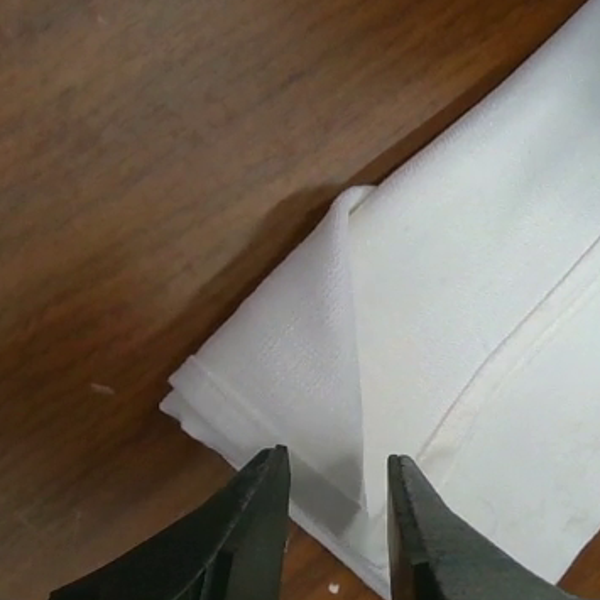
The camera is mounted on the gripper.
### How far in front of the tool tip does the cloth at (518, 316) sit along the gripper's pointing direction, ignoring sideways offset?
7.5 centimetres.

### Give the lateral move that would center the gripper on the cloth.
5.7 centimetres to the right.

